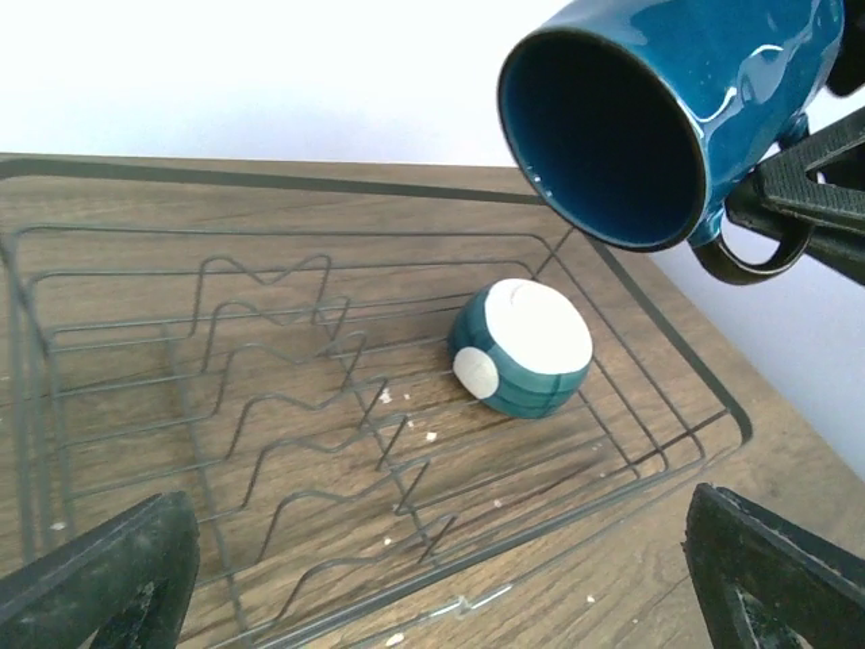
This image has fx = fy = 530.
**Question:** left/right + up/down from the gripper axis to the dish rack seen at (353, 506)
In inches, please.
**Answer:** 2.1 left; 6.5 down

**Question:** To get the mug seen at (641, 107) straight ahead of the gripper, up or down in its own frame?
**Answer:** up

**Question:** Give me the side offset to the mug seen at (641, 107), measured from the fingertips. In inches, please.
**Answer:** 3.1 right

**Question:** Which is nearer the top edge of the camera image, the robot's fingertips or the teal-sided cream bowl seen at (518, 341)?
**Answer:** the teal-sided cream bowl seen at (518, 341)

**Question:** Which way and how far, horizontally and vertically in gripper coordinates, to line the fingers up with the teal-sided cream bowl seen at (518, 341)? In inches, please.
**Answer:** 2.2 right; 3.7 down

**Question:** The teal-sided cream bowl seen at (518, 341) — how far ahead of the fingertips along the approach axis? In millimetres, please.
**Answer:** 267

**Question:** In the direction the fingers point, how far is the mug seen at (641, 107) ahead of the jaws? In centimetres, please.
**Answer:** 14.9

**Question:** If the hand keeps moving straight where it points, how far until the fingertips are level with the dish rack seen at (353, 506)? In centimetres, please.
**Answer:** 17.9

